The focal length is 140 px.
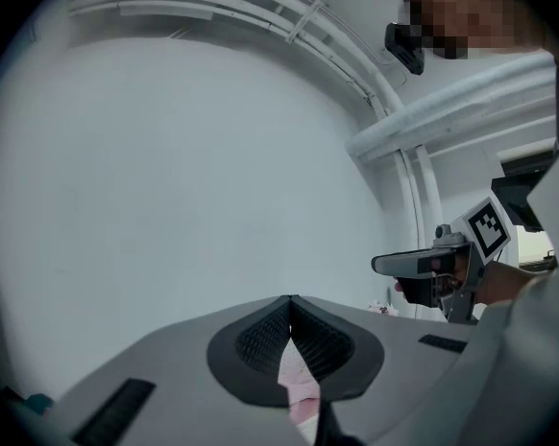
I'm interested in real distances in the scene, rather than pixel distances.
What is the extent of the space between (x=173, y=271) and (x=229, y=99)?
0.875m

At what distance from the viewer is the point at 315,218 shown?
78.9cm

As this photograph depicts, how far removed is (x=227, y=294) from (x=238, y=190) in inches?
16.82

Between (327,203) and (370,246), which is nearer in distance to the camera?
(327,203)

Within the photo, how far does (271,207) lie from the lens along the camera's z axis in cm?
66.7

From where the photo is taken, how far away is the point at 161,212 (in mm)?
450

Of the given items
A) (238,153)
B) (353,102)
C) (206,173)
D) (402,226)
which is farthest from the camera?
(353,102)

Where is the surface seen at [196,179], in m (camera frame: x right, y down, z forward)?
(-0.329, -0.171, 0.525)

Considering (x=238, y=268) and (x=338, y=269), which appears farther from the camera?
(x=338, y=269)

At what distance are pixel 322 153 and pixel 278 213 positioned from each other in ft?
1.882

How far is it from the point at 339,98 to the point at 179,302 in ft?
7.132

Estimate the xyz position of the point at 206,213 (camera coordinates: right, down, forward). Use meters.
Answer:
(-0.278, -0.037, 0.529)

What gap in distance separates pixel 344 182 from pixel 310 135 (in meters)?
0.412

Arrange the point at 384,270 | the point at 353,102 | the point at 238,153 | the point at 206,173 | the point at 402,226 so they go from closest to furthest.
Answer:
the point at 384,270 → the point at 206,173 → the point at 238,153 → the point at 402,226 → the point at 353,102

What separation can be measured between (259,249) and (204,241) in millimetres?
225

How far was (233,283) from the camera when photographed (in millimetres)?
535

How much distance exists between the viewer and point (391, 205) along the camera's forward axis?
1191 millimetres

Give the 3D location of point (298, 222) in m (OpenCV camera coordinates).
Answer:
(0.094, -0.005, 0.726)

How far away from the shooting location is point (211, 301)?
1.585 ft

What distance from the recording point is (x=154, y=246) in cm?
42.2

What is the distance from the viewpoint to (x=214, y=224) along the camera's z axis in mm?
537

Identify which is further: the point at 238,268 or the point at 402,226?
the point at 402,226

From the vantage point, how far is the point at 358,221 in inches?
39.35
